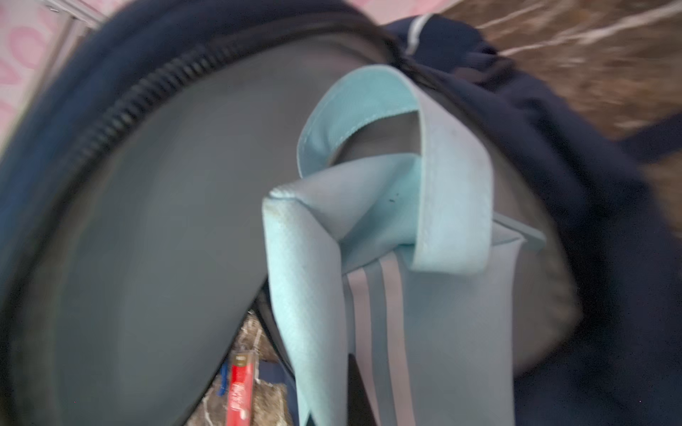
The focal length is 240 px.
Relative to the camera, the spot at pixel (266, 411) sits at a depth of thirty-six centimetres.
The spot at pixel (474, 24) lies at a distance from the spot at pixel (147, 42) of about thirty-five centimetres.
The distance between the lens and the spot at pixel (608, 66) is nineteen centimetres.
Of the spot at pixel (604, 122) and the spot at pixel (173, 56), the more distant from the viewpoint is the spot at pixel (604, 122).
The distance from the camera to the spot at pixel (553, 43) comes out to twenty-two centimetres.
